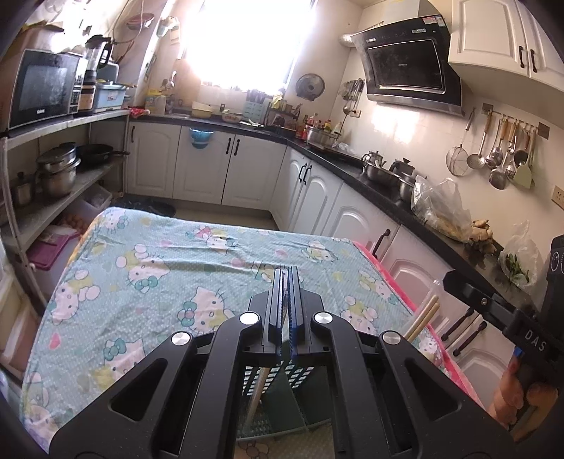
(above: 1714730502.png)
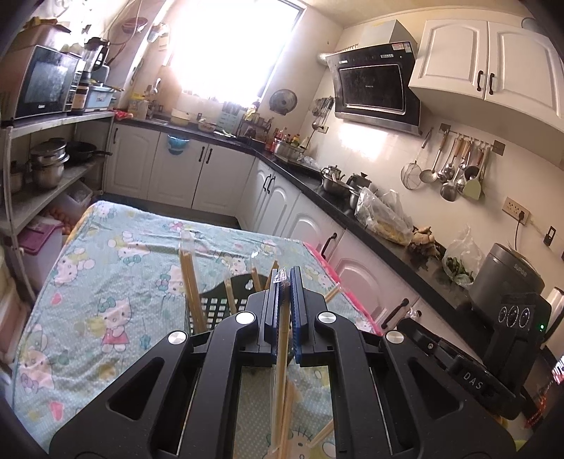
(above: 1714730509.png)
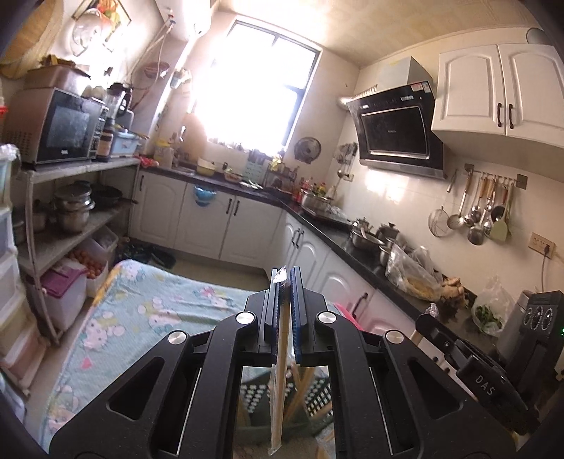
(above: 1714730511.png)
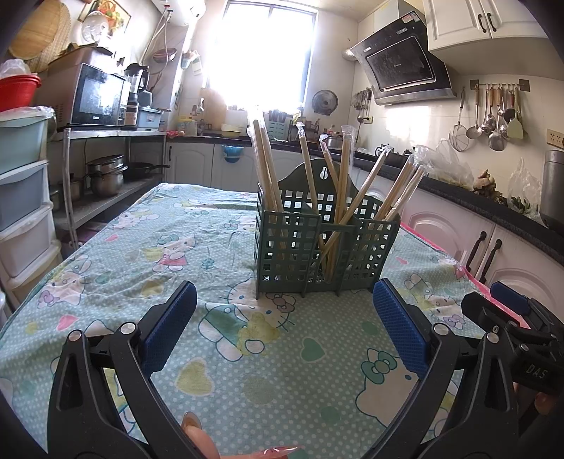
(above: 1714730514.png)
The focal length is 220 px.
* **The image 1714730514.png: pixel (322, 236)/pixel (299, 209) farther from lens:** Pixel (299, 209)
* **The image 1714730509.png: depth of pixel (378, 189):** 1.324 m
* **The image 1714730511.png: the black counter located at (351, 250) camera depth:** 0.985 m
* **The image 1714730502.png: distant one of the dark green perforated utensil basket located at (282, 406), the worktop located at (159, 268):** The worktop
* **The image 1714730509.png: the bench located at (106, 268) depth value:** 0.340 m
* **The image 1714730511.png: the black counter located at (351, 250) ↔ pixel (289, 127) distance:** 1.784 m
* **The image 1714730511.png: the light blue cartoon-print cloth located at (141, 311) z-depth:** 0.417 m
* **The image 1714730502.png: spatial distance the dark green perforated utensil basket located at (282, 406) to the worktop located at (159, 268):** 0.325 m
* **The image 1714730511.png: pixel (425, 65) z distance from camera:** 1.089 m
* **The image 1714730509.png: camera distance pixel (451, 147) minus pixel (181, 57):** -0.667 m
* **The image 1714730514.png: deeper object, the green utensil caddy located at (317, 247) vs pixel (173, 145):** Pixel (173, 145)
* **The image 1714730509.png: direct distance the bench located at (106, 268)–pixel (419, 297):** 0.779 m
